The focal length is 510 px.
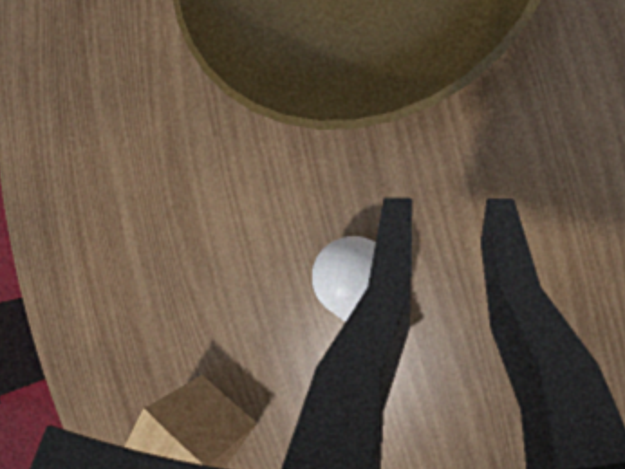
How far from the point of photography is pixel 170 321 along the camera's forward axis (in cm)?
25.4

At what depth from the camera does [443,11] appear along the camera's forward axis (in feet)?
0.572

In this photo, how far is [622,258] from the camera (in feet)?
0.542

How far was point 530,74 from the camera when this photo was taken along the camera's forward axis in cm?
16.9

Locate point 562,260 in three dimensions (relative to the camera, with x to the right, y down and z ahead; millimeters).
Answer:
(92, 13, 175)

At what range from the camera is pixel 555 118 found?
0.551 feet

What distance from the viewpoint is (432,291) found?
197 millimetres

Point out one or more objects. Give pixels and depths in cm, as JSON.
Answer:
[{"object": "bulb", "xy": [342, 273], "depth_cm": 17.8}, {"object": "block", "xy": [192, 426], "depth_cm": 21.7}]

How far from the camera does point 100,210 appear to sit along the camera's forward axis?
266 mm

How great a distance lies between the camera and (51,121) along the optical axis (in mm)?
277
